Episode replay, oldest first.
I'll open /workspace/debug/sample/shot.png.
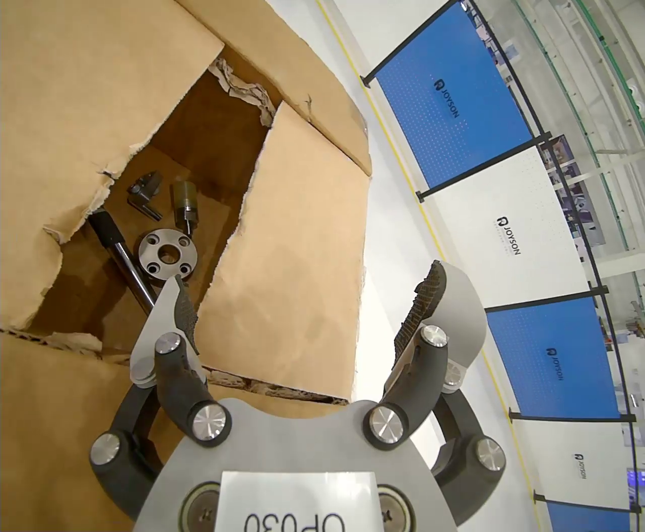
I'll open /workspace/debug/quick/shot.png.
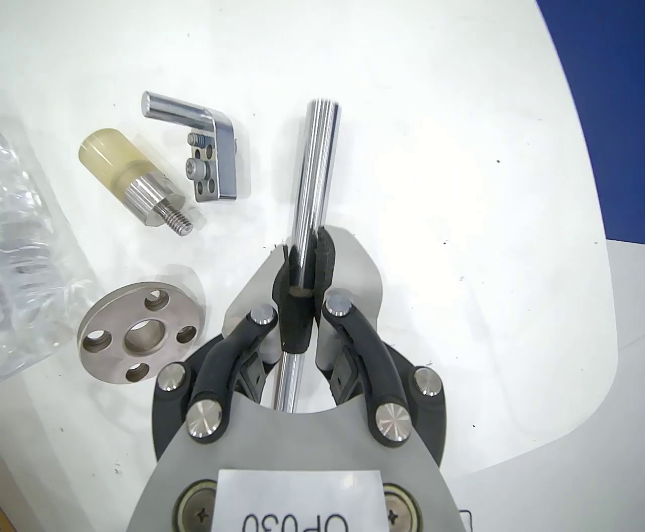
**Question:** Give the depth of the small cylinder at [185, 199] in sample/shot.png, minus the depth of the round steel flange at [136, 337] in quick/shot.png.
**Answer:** 151 mm

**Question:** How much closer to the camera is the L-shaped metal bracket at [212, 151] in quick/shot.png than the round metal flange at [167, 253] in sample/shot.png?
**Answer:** 147 mm

